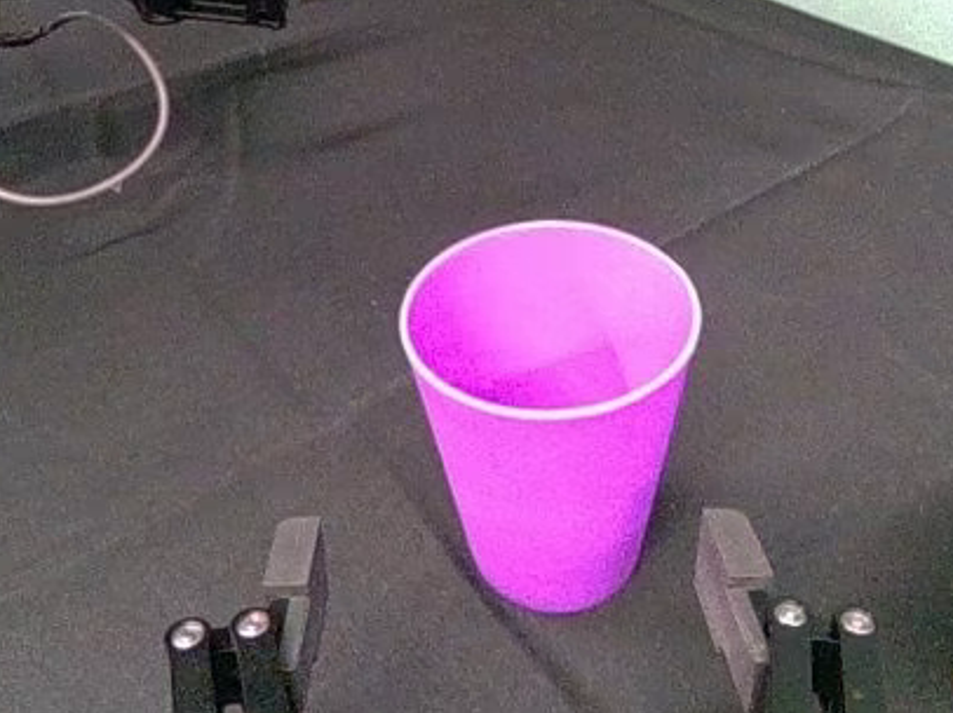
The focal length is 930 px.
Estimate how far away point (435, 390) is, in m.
0.18
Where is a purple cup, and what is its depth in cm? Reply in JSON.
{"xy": [550, 331], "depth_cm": 23.7}
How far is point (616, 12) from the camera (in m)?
0.52
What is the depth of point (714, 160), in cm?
38.9
